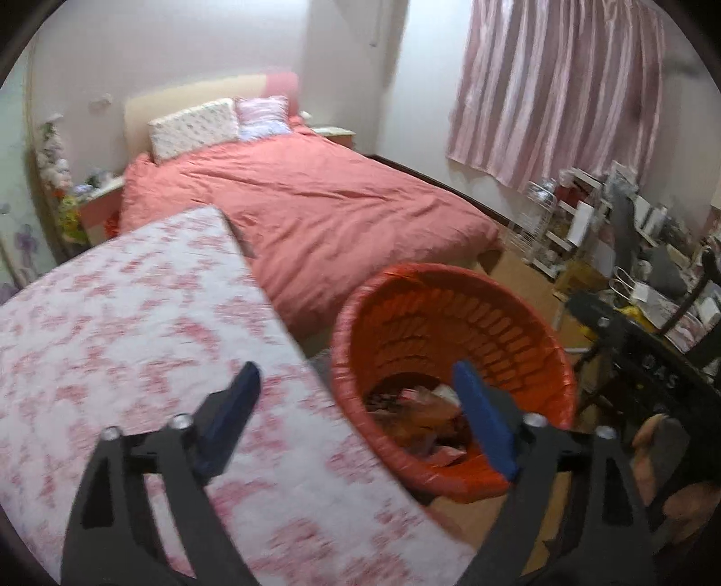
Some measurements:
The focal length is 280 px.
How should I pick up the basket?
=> Grip it firmly by the rim and keep it upright so the things inside don't spill out.
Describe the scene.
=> This is a bedroom with a neatly covered bed and two pillows against the far wall, and a patterned surface in the foreground. A round plastic basket with some items at the bottom stands beside that surface. On the right, below the curtained window, is a cluttered area of shelves and assorted items.
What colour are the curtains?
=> The curtains are striped in pink and white shades.
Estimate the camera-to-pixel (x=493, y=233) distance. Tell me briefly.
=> Pixel (x=493, y=233) sits 107.4 cm from the camera.
